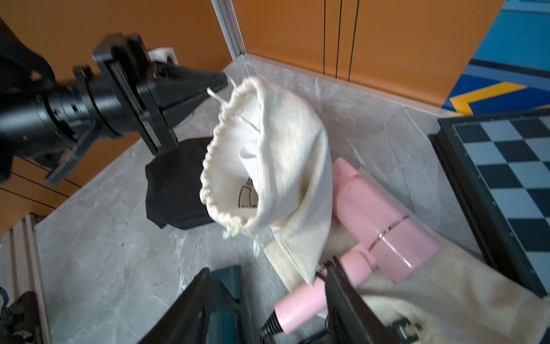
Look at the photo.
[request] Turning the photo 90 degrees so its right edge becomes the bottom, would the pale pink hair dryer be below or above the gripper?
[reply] below
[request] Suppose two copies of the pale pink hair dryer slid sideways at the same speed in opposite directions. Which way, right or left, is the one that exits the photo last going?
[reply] left
